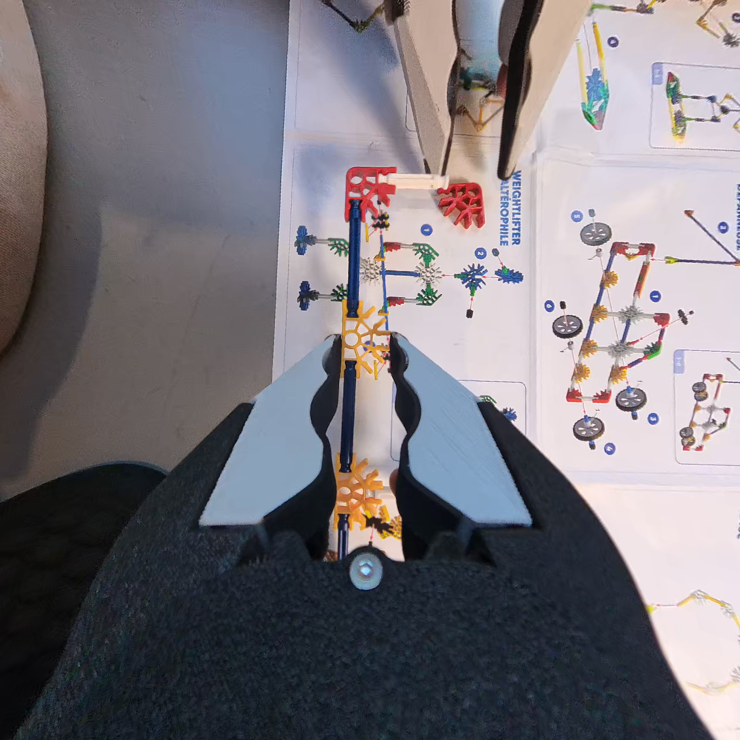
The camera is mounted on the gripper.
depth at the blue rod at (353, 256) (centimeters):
15
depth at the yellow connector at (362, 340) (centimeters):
16
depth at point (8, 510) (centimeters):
14
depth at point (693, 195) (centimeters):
18
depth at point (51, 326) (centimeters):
16
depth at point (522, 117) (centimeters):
14
